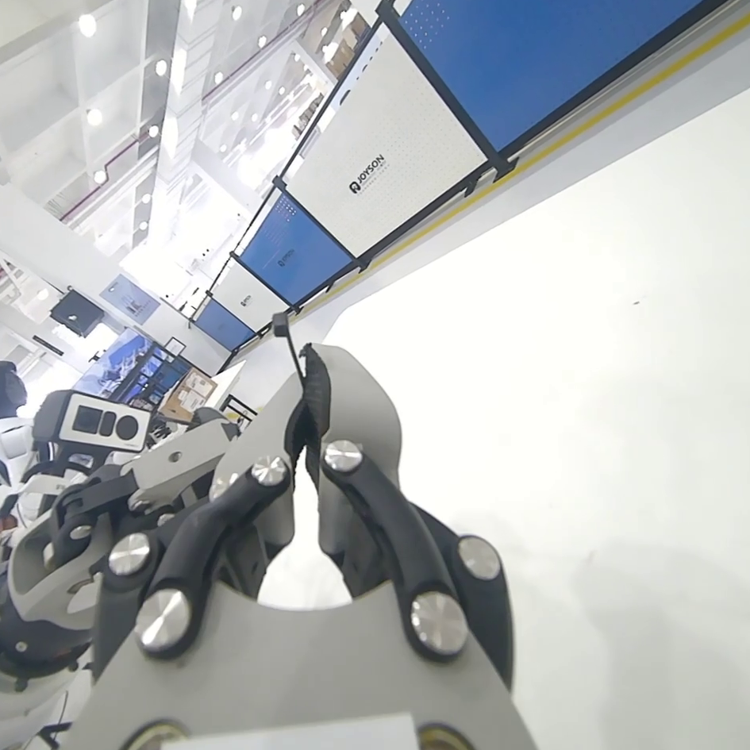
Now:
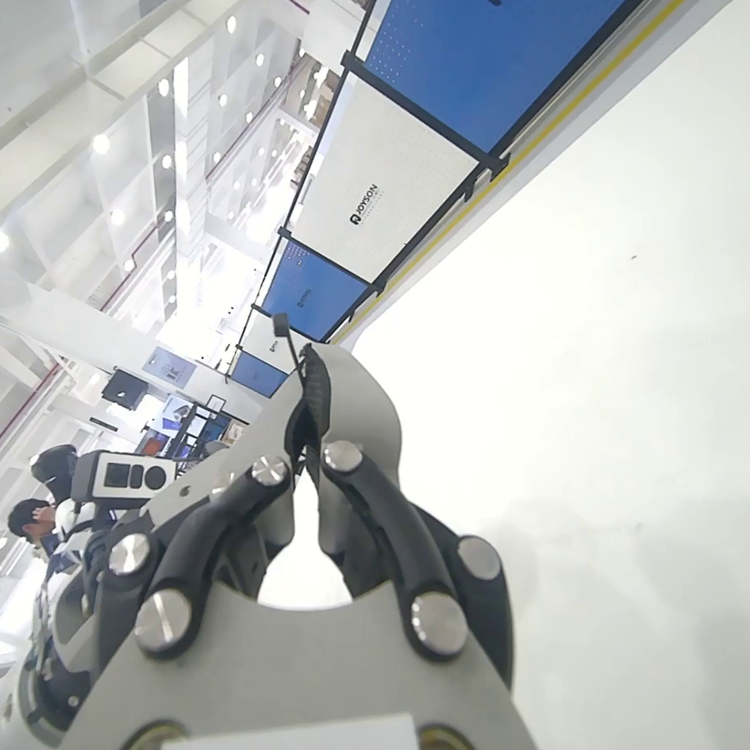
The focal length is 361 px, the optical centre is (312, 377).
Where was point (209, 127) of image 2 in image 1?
[215, 40]
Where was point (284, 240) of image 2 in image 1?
[277, 191]
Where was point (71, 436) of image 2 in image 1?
[9, 351]
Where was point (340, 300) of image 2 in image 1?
[321, 268]
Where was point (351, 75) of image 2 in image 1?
[383, 26]
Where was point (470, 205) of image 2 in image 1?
[468, 202]
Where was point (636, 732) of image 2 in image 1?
[562, 731]
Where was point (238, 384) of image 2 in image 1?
[201, 331]
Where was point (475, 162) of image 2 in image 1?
[483, 158]
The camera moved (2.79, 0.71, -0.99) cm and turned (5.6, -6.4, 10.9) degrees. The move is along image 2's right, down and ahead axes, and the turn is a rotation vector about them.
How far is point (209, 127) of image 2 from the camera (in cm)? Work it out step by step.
In image 1: (215, 40)
Lens distortion: small
With the camera's turn undone = (215, 40) rotated by (-5.6, 6.4, -10.9) degrees = (211, 127)
Shift in x = 211 − 209 = 2 px, too small to triangulate
Depth ≈ 653.9 cm
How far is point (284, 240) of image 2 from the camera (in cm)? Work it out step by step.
In image 1: (277, 191)
Lens distortion: small
With the camera's turn undone = (277, 191) rotated by (-5.6, 6.4, -10.9) degrees = (288, 241)
Shift in x = 288 − 284 = 4 px, too small to triangulate
Depth ≈ 326.3 cm
